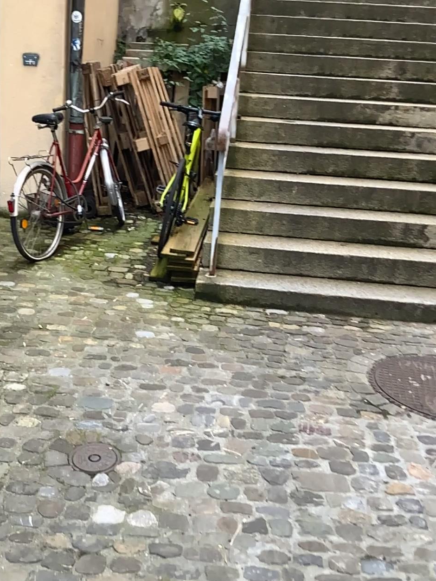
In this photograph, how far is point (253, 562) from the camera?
2.26 metres

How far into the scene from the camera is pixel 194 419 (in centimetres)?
303

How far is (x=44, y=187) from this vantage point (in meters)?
4.80

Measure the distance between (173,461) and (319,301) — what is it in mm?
1943

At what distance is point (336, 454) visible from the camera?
2.87 m

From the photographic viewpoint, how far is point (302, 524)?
245 centimetres

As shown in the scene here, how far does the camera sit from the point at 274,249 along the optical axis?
185 inches

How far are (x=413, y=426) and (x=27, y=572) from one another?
1709 mm

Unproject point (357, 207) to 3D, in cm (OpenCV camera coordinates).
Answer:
(94, -56, 500)

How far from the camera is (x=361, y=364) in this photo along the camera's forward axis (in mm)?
3733

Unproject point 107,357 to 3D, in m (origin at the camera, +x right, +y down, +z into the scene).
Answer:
(-0.53, 0.32, 3.52)

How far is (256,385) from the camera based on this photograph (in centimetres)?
338

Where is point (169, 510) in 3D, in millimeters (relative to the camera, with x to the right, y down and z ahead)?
(-160, 726, 2473)

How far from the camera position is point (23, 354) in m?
3.49
